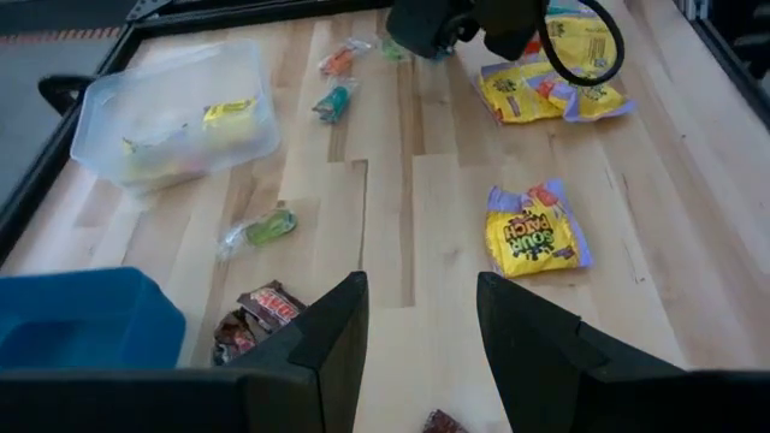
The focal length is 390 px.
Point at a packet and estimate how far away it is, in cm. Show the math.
Pixel: (535, 239)
Edge pixels: (484, 235), (576, 221)
Span in pixels = √((576 - 484)² + (235 - 221)²) = 93 px
True span ≈ 7.2 cm
Depth = focal length × true span / span in pixels = 390 × 7.2 / 93 = 30.2 cm
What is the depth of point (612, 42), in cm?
41.4
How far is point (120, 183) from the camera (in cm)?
38.6
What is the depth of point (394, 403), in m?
0.265
